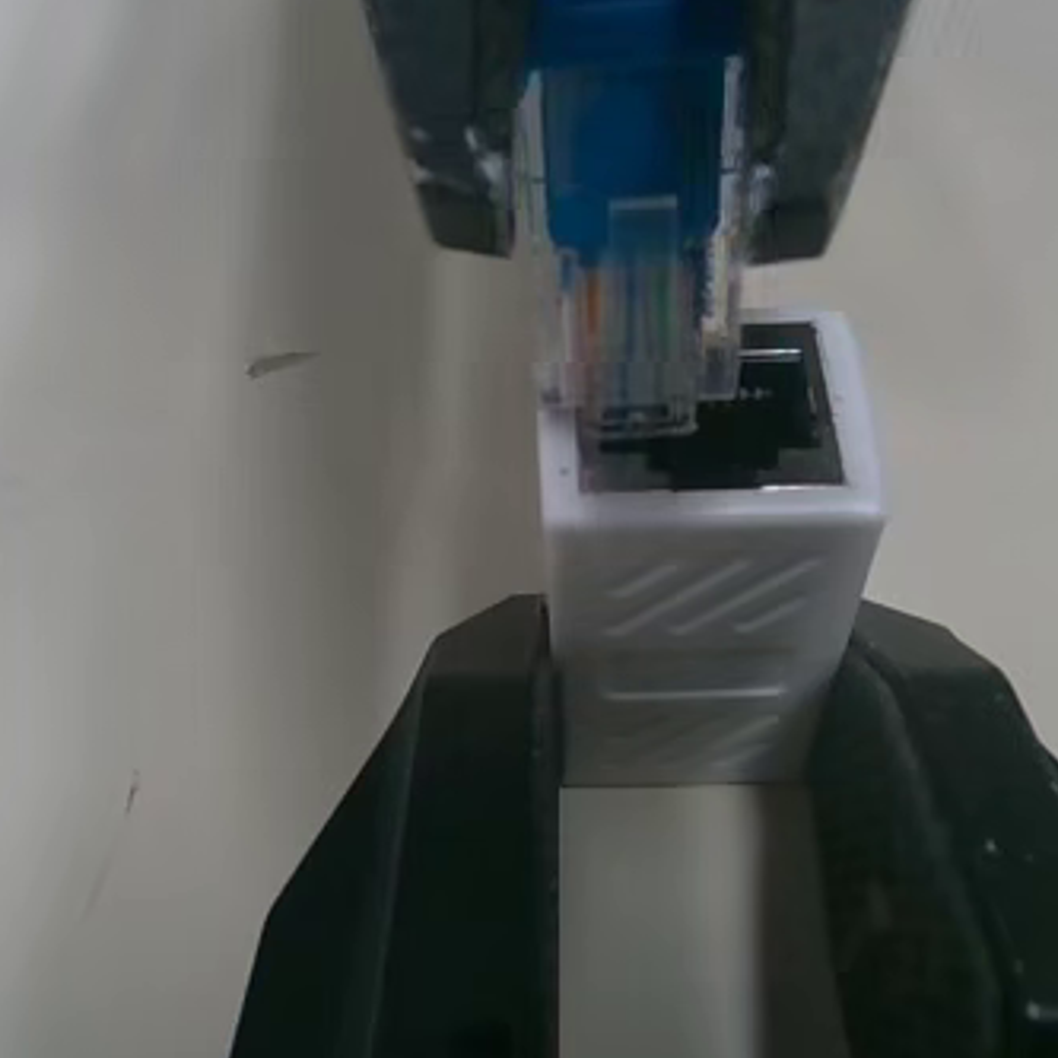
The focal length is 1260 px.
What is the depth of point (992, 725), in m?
0.07
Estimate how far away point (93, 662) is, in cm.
10.7
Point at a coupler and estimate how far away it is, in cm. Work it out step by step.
Position in the image: (710, 586)
Edges: (549, 559), (879, 540)
Size in the image = √((879 - 549)² + (559 - 540)²) = 331 px
True size ≈ 2.0 cm
Distance = focal length × true size / size in the image = 1260 × 2.0 / 331 = 7.6 cm
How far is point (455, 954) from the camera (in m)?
0.06
